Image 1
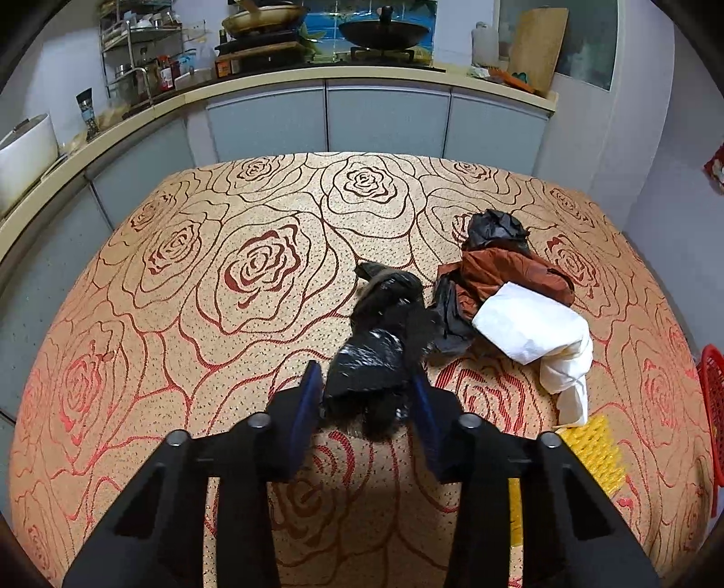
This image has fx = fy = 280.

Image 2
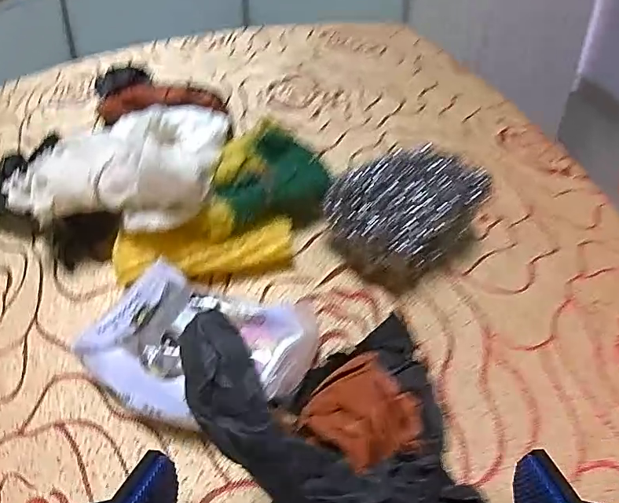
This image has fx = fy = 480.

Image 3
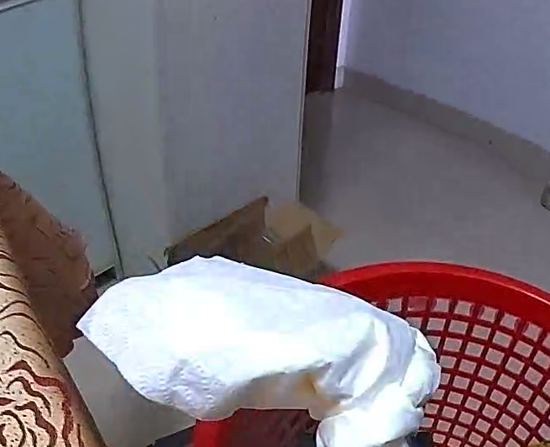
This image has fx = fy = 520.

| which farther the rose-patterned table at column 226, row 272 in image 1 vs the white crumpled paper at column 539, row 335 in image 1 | rose-patterned table |
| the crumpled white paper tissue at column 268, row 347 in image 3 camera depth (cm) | 9.7 |
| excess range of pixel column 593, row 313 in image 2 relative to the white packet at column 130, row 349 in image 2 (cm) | 4.8 |
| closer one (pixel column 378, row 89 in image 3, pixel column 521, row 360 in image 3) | pixel column 521, row 360 in image 3 |
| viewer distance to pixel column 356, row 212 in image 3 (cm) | 149.4 |
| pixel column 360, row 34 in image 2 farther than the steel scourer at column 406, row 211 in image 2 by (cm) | 27.7 |
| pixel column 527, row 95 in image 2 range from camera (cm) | 99.1 |
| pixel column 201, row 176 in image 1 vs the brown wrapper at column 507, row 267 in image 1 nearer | brown wrapper at column 507, row 267 in image 1 |
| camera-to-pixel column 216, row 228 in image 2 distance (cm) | 19.5 |
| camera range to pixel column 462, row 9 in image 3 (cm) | 177.2 |
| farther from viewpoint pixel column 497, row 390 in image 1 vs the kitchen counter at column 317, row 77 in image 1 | kitchen counter at column 317, row 77 in image 1 |
